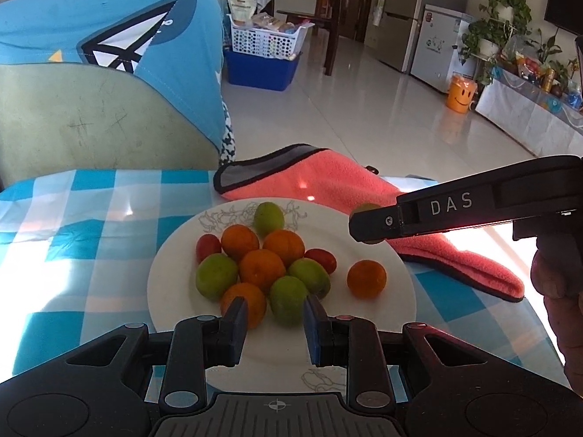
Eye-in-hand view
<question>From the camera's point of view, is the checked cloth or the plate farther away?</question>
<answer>The checked cloth.</answer>
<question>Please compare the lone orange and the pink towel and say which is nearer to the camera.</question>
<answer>The lone orange.</answer>
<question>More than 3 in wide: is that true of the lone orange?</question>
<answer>Nope.</answer>
